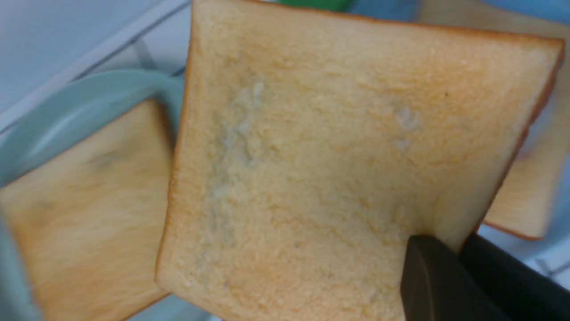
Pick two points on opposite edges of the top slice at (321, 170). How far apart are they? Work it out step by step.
Physical span ≈ 9.6 cm
Opposite edges: (176, 152), (495, 192)
Span in the image = √((495 - 176)² + (192 - 152)²) = 321 px
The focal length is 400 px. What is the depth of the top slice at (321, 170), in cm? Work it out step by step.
Depth = focal length · physical span / span in the image = 400 · 9.6 / 321 = 12.0 cm
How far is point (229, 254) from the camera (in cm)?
12.9
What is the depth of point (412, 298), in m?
0.10
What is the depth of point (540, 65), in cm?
10.0
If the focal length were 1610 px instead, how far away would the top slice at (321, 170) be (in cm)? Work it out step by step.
Depth = focal length · physical span / span in the image = 1610 · 9.6 / 321 = 48.1 cm
